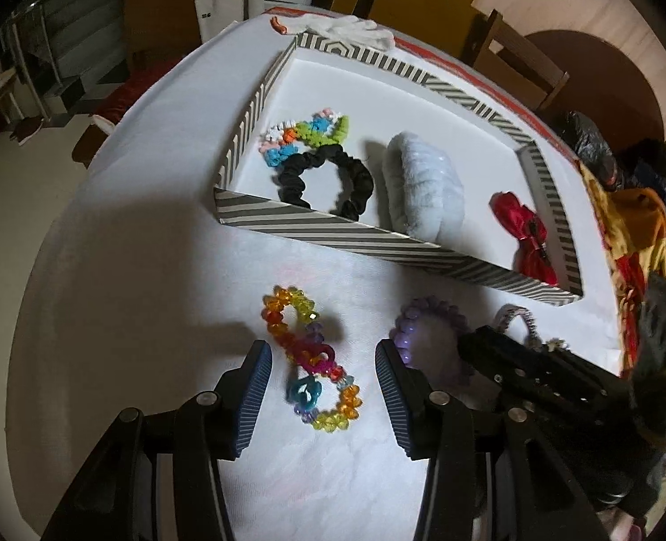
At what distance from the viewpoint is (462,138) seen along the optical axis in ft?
0.841

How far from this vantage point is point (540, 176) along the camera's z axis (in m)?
0.260

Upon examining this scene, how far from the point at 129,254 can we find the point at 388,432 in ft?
0.616

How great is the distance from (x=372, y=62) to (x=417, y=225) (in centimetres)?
21.0

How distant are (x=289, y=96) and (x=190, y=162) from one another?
0.355 feet

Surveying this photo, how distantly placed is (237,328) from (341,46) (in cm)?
28.3

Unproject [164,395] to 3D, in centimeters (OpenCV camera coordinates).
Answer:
(-8.9, 6.6, 11.3)

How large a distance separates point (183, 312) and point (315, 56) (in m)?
0.278

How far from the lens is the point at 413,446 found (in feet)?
0.208

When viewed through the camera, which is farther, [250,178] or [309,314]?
[250,178]

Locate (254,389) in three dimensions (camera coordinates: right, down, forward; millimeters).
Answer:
(-28, 43, 88)

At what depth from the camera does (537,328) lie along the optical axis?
0.197 meters

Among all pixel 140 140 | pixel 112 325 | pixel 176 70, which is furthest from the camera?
pixel 176 70

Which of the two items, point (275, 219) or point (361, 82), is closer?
point (275, 219)

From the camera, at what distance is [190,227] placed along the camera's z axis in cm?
14.6

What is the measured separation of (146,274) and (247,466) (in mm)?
121

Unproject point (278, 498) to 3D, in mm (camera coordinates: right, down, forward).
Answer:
(-29, 126, 109)

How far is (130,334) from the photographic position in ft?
0.384

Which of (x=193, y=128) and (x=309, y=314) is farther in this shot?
(x=193, y=128)

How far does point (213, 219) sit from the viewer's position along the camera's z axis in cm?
15.2

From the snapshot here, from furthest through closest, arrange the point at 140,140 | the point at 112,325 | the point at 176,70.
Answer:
the point at 176,70, the point at 140,140, the point at 112,325

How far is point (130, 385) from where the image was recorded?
4.25 inches

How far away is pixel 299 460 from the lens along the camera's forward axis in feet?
0.396
